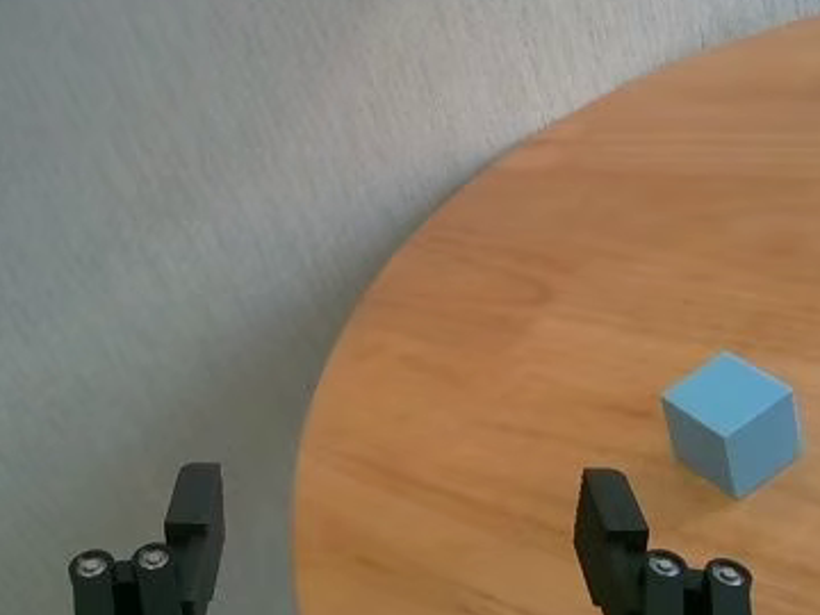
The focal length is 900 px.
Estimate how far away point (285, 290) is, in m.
0.547
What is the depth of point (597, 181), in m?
0.491
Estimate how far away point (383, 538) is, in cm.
33.6
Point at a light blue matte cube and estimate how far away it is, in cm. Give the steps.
Location: (732, 417)
Edges: (697, 371), (771, 475)
Span in pixels = sqrt((771 - 697)^2 + (475 - 371)^2) = 128 px
True span: about 4.1 cm
Distance from the camera = focal length * true span / span in pixels = 900 * 4.1 / 128 = 28.8 cm
